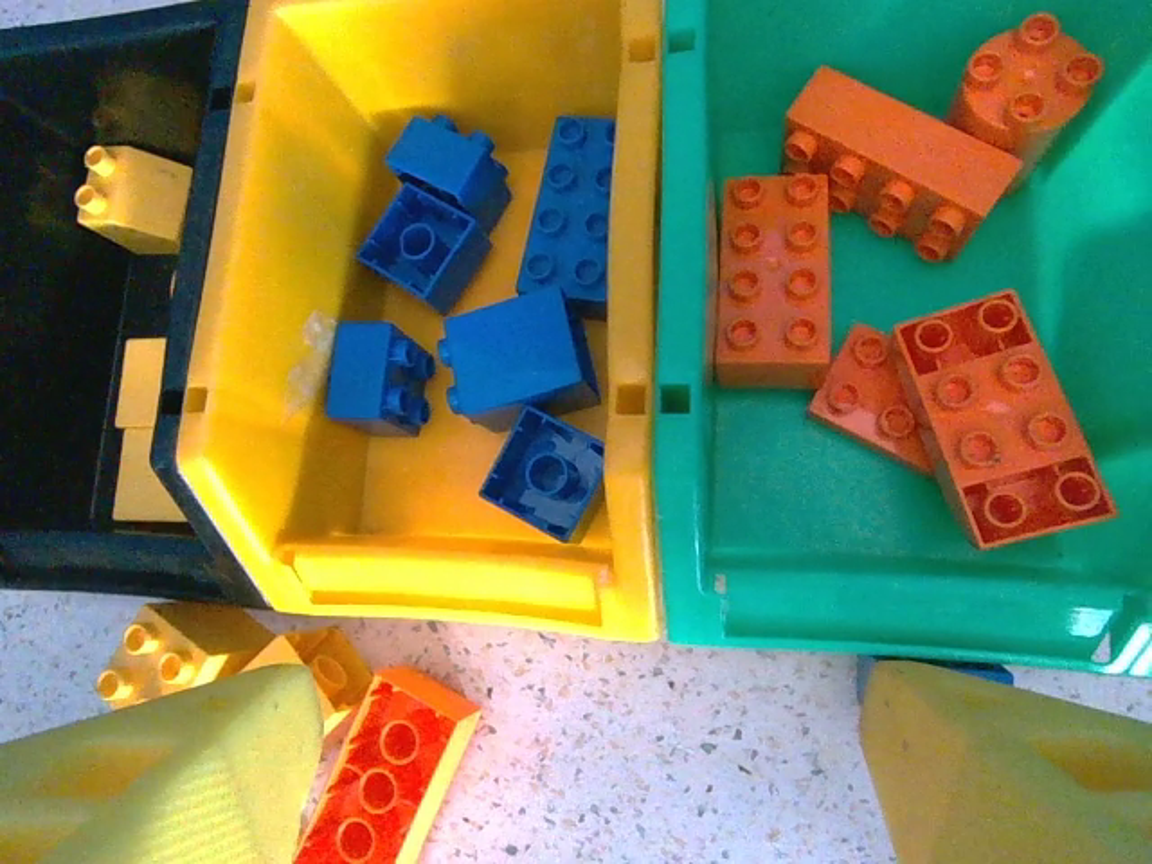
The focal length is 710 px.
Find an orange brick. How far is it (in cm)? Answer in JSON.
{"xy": [774, 305], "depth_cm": 20.3}
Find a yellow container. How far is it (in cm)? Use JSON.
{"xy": [342, 521], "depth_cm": 23.4}
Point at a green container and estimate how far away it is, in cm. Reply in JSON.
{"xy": [801, 540], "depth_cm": 21.4}
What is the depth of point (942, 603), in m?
0.168
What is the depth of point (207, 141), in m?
0.197
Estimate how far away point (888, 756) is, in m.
0.087
